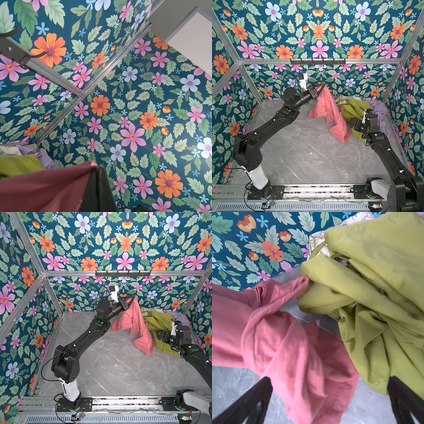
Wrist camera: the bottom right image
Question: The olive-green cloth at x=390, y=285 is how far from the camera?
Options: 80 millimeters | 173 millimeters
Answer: 173 millimeters

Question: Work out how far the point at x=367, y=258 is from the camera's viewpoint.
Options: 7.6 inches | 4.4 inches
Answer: 7.6 inches

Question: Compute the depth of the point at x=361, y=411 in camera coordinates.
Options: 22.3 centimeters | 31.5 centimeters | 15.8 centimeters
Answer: 22.3 centimeters

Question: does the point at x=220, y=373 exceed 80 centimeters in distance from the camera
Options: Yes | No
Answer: No

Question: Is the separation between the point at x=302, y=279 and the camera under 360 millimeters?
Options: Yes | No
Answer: Yes

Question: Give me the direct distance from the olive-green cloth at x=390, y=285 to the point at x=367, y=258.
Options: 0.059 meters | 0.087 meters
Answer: 0.059 meters

